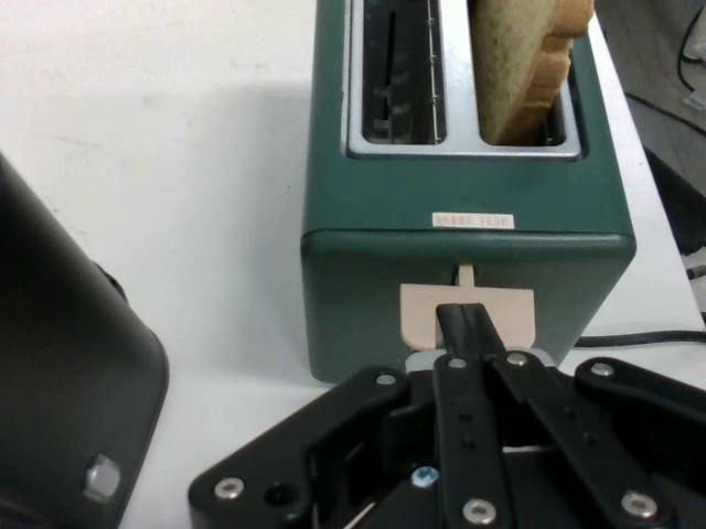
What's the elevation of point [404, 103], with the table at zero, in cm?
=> 8.5
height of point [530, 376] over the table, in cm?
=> 22.8
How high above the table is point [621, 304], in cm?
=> 0.0
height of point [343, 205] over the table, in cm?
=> 15.8
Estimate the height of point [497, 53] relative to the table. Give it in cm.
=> 14.4
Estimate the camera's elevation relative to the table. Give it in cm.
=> 36.2
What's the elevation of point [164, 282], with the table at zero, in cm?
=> 0.0
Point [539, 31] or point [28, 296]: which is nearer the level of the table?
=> point [28, 296]
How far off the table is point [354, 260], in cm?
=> 14.9
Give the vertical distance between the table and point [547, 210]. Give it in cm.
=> 15.9
